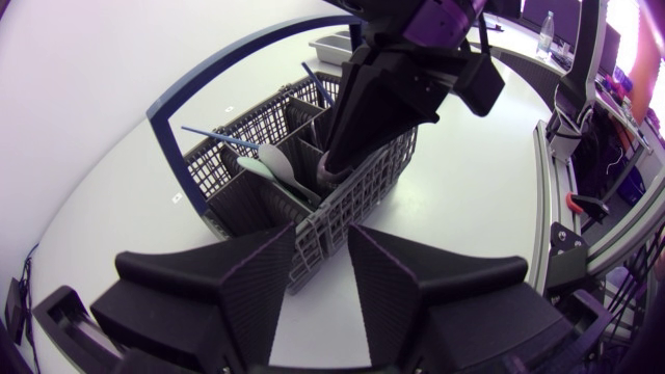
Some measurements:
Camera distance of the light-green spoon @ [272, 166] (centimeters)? 18.4 cm
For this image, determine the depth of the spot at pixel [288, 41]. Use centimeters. 74.8 cm
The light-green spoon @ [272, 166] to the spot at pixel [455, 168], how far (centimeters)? 27.7 cm
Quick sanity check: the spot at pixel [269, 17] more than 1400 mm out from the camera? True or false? False
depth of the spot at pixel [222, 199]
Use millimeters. 182 mm
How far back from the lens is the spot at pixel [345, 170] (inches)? 7.0 in
